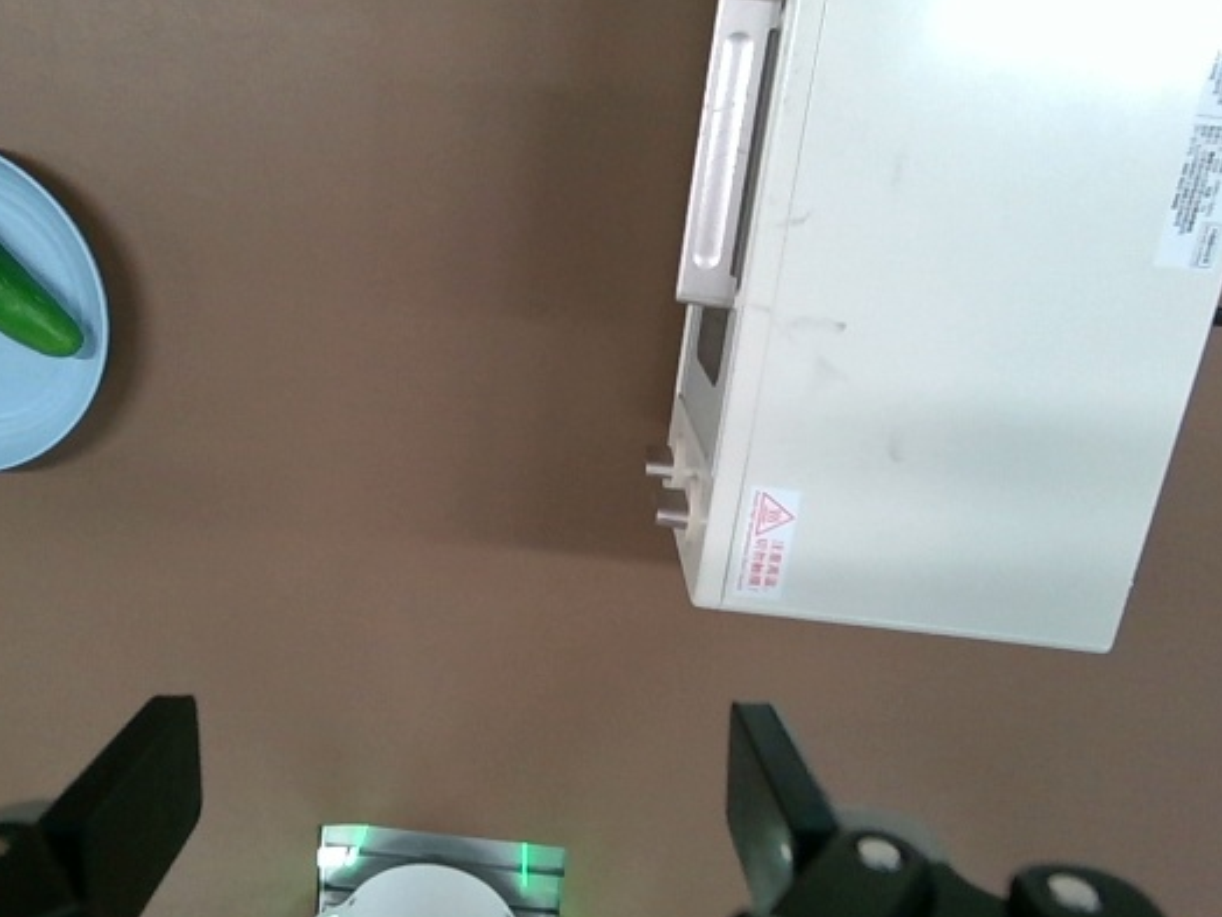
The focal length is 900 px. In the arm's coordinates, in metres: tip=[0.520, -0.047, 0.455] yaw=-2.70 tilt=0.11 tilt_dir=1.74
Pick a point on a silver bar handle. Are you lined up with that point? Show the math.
Silver bar handle: pixel (719, 138)
Going straight down, the gripper lands at: (545, 311)
Gap right in the image ≈ 0.083 m
Gap up in the image ≈ 0.102 m
Image right, in the arm's axes = (cos(yaw), sin(yaw)) = (cos(-2.70), sin(-2.70)) = (-0.904, -0.427)
Image up, in the arm's axes = (-sin(yaw), cos(yaw)) = (0.427, -0.904)
Move = gap right × image right + gap up × image up = 0.083 × (-0.904, -0.427) + 0.102 × (0.427, -0.904) = (-0.031, -0.128) m
Goal = tip + move = (0.520, -0.047) + (-0.031, -0.128) = (0.489, -0.175) m
Length of the move = √((-0.031)² + (-0.128)²) = 0.132 m
Lined up (within 0.02 m)? 0.132 ≥ 0.02, so no
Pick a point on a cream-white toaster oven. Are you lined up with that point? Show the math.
Cream-white toaster oven: pixel (994, 229)
Going straight down, the gripper lands at: (545, 311)
Gap right in the image ≈ 0.195 m
Gap up in the image ≈ 0.062 m
Image right, in the arm's axes = (cos(yaw), sin(yaw)) = (cos(-2.70), sin(-2.70)) = (-0.904, -0.427)
Image up, in the arm's axes = (-sin(yaw), cos(yaw)) = (0.427, -0.904)
Move = gap right × image right + gap up × image up = 0.195 × (-0.904, -0.427) + 0.062 × (0.427, -0.904) = (-0.150, -0.139) m
Goal = tip + move = (0.520, -0.047) + (-0.150, -0.139) = (0.370, -0.186) m
Length of the move = √((-0.150)² + (-0.139)²) = 0.205 m
Lined up (within 0.02 m)? 0.205 ≥ 0.02, so no
